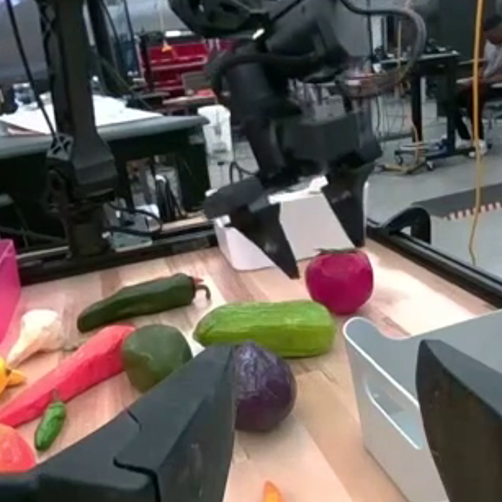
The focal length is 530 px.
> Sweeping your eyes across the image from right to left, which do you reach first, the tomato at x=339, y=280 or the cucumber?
The tomato.
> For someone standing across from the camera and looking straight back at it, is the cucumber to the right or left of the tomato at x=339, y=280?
Right.
